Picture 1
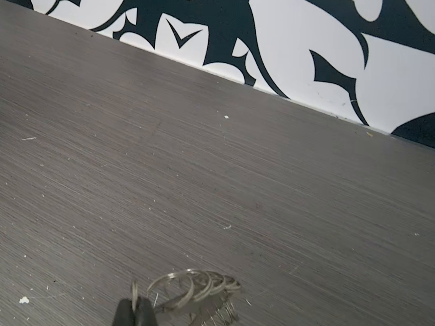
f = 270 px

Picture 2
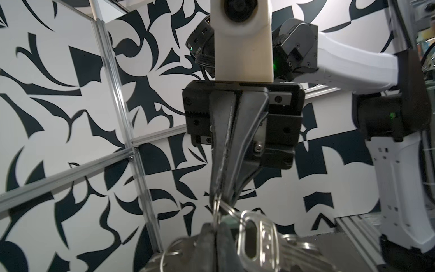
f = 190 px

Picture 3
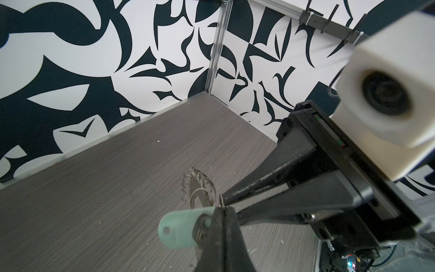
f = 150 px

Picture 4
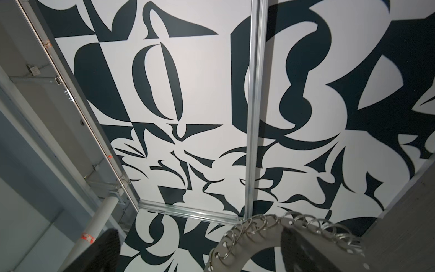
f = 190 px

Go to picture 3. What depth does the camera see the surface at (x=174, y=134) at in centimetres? Approximately 59.6 cm.
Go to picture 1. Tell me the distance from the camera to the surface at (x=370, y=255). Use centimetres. Approximately 44.1 cm.
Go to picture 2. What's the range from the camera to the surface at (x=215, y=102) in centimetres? Approximately 13.6 cm.
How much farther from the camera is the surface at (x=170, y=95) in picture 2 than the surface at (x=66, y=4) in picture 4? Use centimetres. 35.8 cm.
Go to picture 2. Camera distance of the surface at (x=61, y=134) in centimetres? Approximately 54.1 cm.
